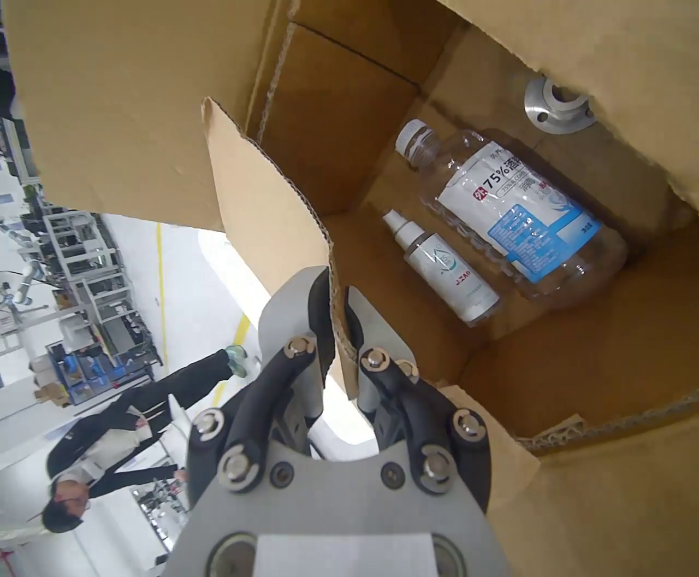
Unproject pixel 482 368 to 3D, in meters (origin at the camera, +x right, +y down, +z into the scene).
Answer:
(0.125, 0.068, 0.225)

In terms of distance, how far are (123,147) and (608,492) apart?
293 mm

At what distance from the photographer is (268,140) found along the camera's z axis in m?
0.177

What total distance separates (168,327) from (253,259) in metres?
4.005

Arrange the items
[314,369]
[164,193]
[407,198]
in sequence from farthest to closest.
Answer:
1. [407,198]
2. [164,193]
3. [314,369]

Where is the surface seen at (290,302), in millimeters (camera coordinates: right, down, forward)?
(-20, 5, 109)

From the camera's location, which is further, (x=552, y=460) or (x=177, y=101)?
(x=177, y=101)

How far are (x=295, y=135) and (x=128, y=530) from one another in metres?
7.200

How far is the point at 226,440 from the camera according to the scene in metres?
0.068

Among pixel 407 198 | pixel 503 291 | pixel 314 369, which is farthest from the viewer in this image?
pixel 407 198

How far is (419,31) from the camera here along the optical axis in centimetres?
18.0

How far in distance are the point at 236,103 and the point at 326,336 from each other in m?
0.148

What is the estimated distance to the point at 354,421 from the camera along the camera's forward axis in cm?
48.0

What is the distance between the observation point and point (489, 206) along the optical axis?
0.180 m

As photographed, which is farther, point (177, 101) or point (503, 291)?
point (503, 291)

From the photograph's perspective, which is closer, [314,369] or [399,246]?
[314,369]

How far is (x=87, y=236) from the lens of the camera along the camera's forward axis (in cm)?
382.6

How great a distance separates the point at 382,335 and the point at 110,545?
24.059 feet

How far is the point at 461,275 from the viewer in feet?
0.767

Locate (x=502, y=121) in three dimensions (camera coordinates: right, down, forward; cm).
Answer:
(13.0, -13.5, 20.0)

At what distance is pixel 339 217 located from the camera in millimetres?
300

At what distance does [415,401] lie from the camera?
0.249 ft

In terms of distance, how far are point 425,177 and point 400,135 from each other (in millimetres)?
45
